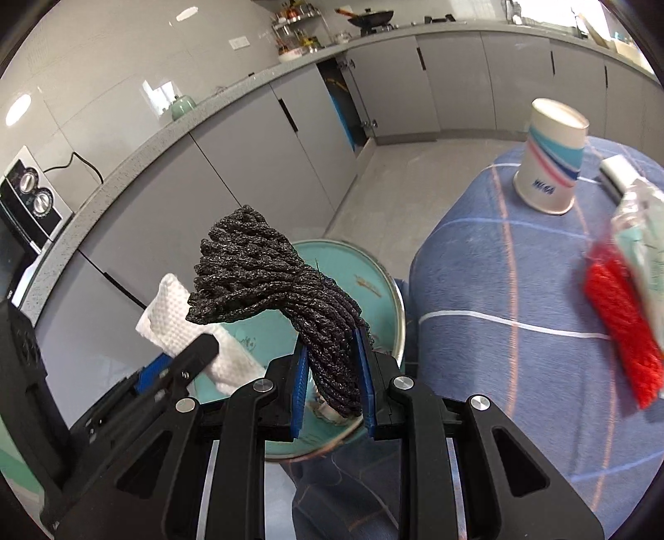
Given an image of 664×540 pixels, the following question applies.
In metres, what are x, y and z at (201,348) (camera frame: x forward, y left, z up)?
(0.141, 0.079, -0.047)

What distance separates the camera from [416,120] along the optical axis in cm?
134.2

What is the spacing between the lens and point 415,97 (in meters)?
1.216

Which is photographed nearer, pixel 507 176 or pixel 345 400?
pixel 345 400

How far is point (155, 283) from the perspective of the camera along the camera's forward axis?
1.624 ft

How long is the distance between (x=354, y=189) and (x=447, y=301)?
1317 millimetres

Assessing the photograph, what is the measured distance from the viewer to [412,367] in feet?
0.514

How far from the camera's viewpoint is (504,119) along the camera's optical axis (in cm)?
106.1

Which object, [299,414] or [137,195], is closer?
[299,414]

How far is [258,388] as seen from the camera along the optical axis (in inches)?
2.96

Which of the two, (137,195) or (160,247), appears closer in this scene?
(137,195)

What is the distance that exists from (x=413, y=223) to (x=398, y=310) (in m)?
0.972

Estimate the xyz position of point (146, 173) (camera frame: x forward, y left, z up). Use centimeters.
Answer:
(43.6, 40.7, 22.4)

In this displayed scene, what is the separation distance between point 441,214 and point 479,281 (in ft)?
3.336

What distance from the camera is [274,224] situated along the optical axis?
32.92 inches

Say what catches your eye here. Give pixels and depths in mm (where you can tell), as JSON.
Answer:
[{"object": "red mesh bag", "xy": [622, 324]}, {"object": "small white box", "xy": [618, 171]}, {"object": "clear plastic bag", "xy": [643, 249]}, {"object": "blue checked cloth", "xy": [518, 290], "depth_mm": 134}, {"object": "paper cup", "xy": [551, 161]}]

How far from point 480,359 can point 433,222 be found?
1022mm

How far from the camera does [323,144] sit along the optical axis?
1033mm
